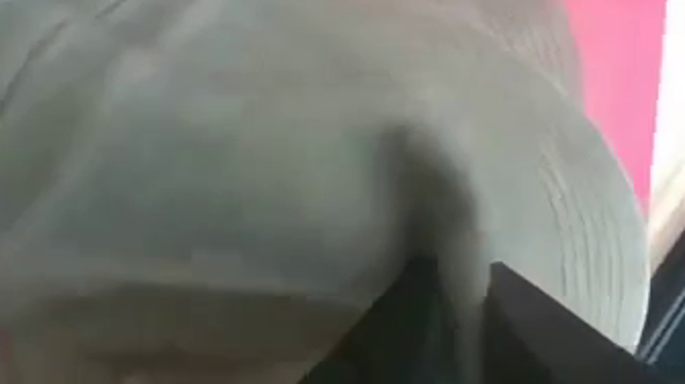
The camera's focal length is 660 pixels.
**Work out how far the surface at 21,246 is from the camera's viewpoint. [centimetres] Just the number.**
9.7

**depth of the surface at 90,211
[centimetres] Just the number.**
9.8

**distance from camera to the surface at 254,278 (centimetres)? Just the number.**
10.3

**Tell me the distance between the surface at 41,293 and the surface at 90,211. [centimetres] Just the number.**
1.4

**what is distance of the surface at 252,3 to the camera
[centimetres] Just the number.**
10.6

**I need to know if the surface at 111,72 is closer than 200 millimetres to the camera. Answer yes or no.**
Yes.

